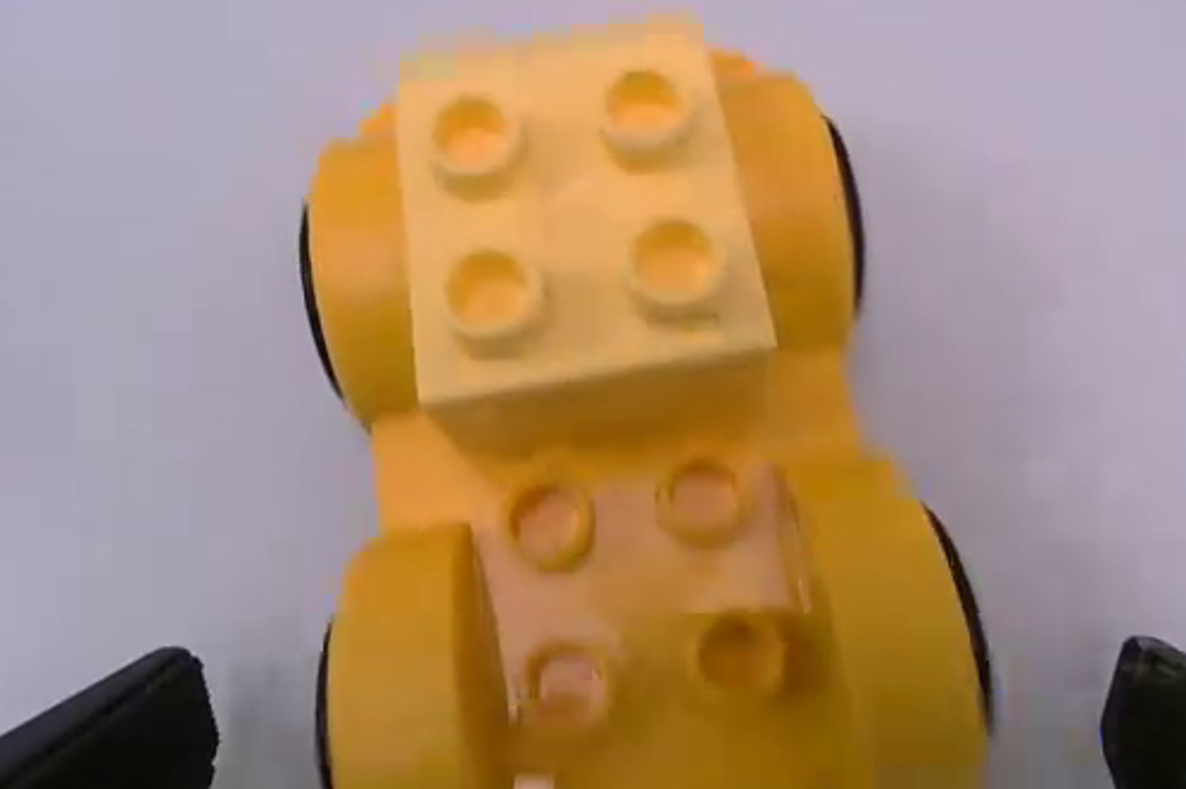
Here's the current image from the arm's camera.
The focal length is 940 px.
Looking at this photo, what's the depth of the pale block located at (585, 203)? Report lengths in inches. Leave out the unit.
3.5
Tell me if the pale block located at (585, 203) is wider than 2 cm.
yes
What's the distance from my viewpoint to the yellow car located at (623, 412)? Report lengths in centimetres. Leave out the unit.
9.2
